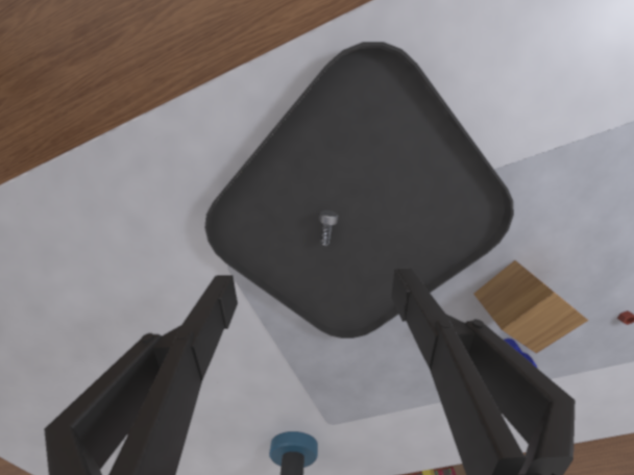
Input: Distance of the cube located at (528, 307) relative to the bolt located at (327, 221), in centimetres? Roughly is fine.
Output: 22 centimetres
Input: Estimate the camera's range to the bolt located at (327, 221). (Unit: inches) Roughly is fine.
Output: 11 inches
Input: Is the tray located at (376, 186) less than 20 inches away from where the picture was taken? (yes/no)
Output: Yes
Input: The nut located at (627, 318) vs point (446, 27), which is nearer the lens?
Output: Point (446, 27)
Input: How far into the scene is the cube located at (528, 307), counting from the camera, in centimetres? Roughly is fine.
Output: 27 centimetres
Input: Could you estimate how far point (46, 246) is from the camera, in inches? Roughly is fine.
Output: 13 inches
